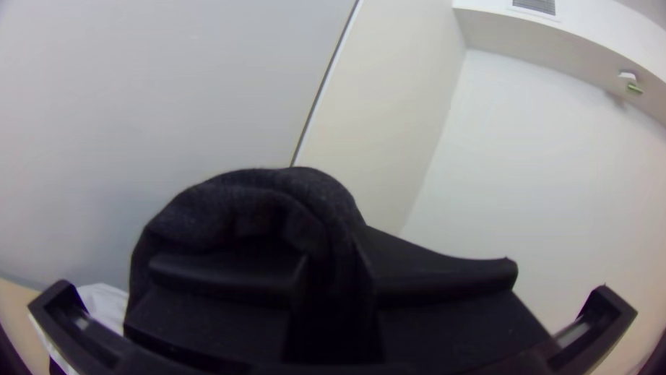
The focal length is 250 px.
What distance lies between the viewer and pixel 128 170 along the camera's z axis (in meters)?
0.322

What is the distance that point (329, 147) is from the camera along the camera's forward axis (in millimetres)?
664

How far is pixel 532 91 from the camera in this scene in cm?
91.5

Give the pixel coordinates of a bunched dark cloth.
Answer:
(260, 199)

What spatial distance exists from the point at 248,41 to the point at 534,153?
130.1 cm

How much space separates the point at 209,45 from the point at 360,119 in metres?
0.480

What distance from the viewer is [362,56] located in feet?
2.010

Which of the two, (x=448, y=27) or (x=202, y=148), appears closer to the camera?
(x=202, y=148)

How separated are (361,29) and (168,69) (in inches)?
19.38

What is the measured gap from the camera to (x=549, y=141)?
877 millimetres

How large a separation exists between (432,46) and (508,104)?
558 mm

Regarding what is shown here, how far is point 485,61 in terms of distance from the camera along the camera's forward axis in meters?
1.070

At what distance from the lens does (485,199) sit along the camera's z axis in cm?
110.3

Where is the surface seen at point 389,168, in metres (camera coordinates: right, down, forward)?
(0.222, -0.072, 0.957)

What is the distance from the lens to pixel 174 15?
0.266 metres

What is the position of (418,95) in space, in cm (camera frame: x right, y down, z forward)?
(34.8, -36.8, 91.3)

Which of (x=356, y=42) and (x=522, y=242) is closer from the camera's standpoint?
(x=356, y=42)

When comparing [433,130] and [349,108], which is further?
[433,130]
